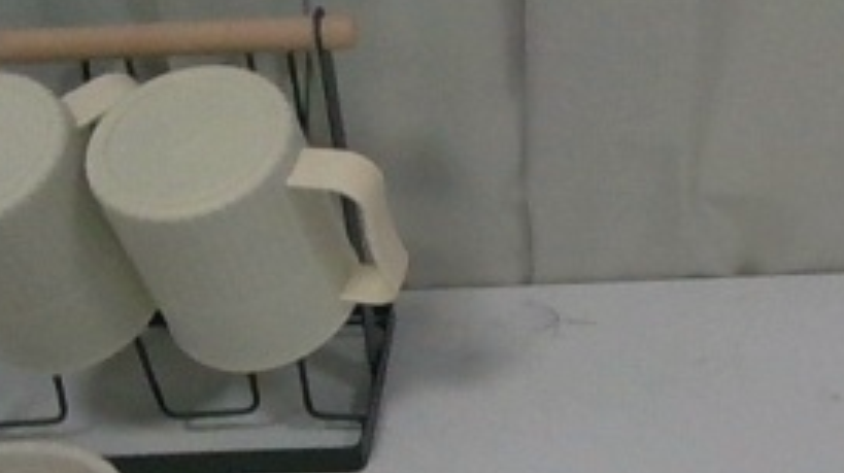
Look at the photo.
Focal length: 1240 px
Input: To push the cup off the farther of the photo's left and right edges, which side of it do I poke, left or right?
Output: Left
Input: To drag the cup toward the middle of the image, which side of it do you hold, left or right?
Output: Right
